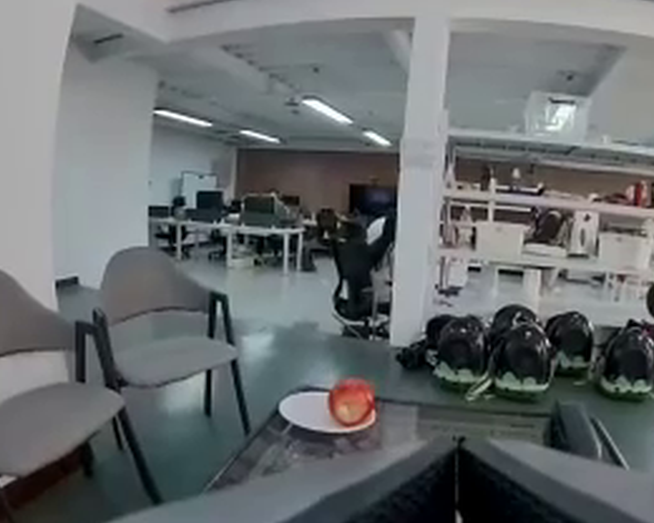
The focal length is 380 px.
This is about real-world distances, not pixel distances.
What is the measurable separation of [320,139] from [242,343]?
12.890ft

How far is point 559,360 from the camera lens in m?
1.981

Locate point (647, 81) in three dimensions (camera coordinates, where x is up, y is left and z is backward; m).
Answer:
(1.813, -2.972, -2.577)

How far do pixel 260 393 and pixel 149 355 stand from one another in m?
0.897

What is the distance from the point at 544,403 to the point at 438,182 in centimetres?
152.5

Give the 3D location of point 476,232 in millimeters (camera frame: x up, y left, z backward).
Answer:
(193, -973, -2364)

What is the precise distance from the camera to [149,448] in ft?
5.177

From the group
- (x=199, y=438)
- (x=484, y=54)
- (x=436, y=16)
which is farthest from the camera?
(x=484, y=54)

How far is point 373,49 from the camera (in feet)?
11.013

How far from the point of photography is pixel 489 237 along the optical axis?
233.8 cm

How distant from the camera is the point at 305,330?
3.210m

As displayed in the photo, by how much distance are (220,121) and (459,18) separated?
14.370 feet

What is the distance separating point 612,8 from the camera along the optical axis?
66.76 inches

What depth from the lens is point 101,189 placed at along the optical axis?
13.891 ft

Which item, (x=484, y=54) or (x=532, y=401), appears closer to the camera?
(x=532, y=401)

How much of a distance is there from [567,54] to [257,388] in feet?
11.647

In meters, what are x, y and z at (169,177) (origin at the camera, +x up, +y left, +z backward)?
(1.306, 2.538, -6.175)

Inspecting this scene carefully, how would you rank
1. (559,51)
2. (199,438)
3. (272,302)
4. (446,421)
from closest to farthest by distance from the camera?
(446,421), (199,438), (559,51), (272,302)

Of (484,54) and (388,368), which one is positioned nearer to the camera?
(388,368)

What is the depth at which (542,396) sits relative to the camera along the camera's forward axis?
1821 millimetres

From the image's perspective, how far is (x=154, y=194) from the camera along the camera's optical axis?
616.5 cm

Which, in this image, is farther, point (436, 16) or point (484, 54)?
point (484, 54)

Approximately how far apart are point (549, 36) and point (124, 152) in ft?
14.854
